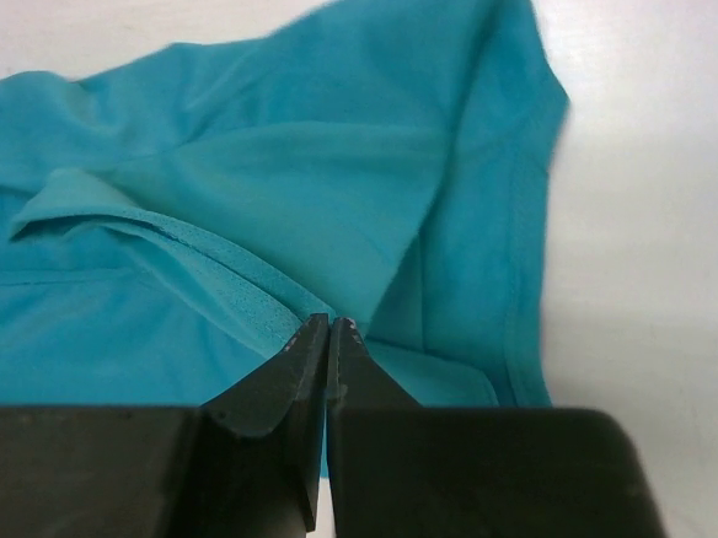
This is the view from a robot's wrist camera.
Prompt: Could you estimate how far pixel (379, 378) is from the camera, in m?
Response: approximately 0.095 m

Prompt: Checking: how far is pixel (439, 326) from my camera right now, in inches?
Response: approximately 8.7 in

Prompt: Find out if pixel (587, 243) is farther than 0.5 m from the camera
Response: no

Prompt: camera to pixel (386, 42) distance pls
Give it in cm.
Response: approximately 21.1 cm

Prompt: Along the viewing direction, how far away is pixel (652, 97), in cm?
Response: approximately 18.6 cm

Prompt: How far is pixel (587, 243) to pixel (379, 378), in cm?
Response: approximately 14.2 cm

